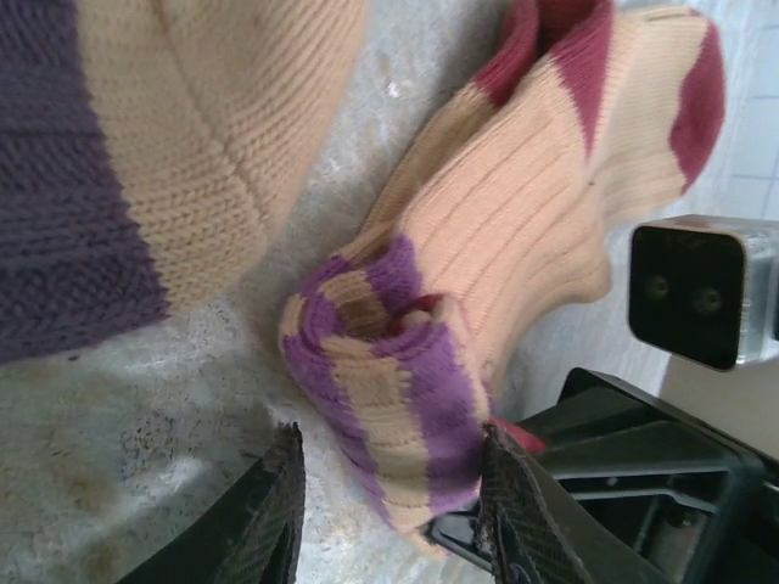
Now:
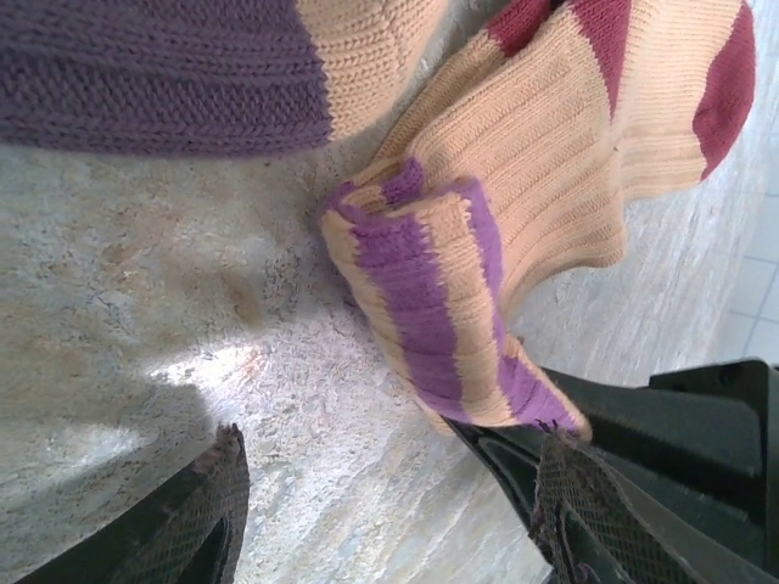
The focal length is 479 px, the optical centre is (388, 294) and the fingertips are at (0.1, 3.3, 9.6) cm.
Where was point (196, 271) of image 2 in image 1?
[7, 473]
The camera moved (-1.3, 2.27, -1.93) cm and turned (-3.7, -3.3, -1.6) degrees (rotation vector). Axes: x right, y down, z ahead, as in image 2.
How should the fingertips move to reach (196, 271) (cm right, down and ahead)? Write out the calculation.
Same point in image 1: (7, 473)
Lens distortion: small
Corrected for the turn = (7, 473) rotated by (3.7, 3.3, 1.6) degrees = (53, 422)
Shift in y = 422 - 271 = 151 px
Pixels from centre = 422 - 294 = 128 px
Depth = (focal length * move down - pixels from centre * move ahead) / shift = (479 * 2.27 - 128 * (-1.93)) / 151 = (1087.33 - (-247.04)) / 151 = 1334.37 / 151 = 8.8 cm
Right of the camera = (x - centre x) * depth / focal length = (196 - 388) * 8.8 / 479 = -3.5 cm
Down from the camera = (y - centre y) * depth / focal length = (271 - 294) * 8.8 / 479 = -0.4 cm
From the fingertips = (right, down, depth) - fingertips = (-3.5, -0.4, 8.8) - (0.1, 3.3, 9.6) = (-3.6, -3.7, -0.8) cm
Between the fingers? no
